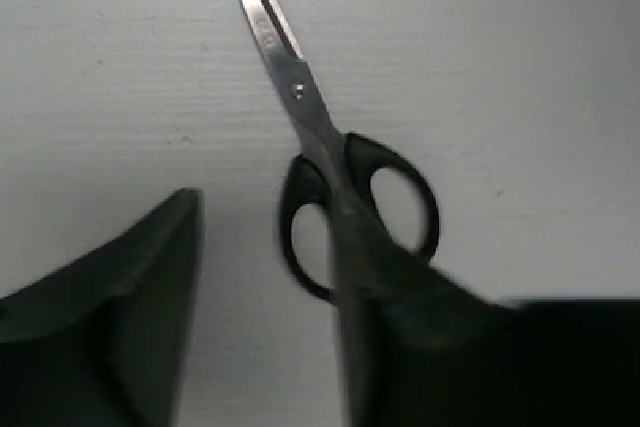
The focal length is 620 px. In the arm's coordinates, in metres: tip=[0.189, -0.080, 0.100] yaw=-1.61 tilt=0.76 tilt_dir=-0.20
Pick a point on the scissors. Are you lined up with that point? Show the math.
Scissors: at (334, 168)
Spot straight below the gripper: (235, 144)
Gap right in the image ~ 0.037 m
Gap up in the image ~ -0.010 m
Image right, in the arm's axes = (cos(yaw), sin(yaw)) = (cos(-1.61), sin(-1.61)) = (-0.039, -0.999)
Image up, in the arm's axes = (-sin(yaw), cos(yaw)) = (0.999, -0.039)
Move = gap right * image right + gap up * image up = 0.037 * (-0.039, -0.999) + (-0.010) * (0.999, -0.039) = (-0.011, -0.037) m
Target = tip + move = (0.189, -0.080) + (-0.011, -0.037) = (0.178, -0.117) m
Length of the move = sqrt((-0.011)**2 + (-0.037)**2) = 0.039 m
Lined up (within 0.02 m)? 0.039 >= 0.02, so no
